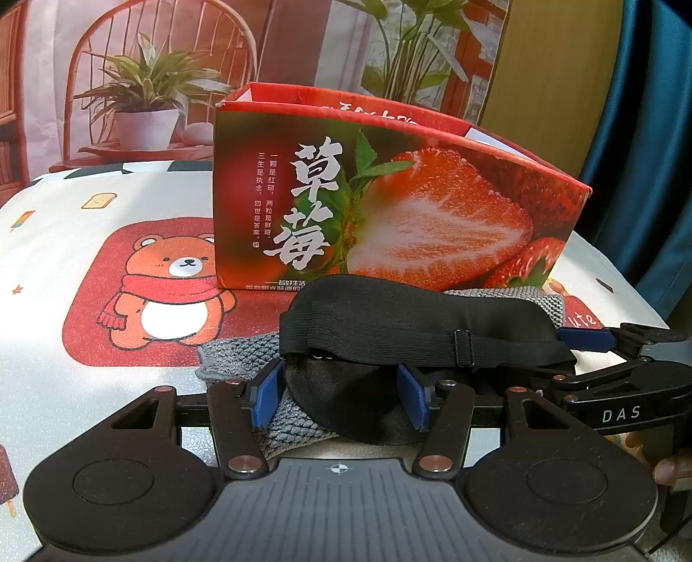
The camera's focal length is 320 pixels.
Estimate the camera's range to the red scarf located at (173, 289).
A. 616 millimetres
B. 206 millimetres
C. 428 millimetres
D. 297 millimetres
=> B
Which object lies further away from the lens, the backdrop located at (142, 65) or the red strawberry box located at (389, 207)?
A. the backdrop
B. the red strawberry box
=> A
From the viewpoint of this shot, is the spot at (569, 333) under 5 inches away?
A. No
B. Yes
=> A
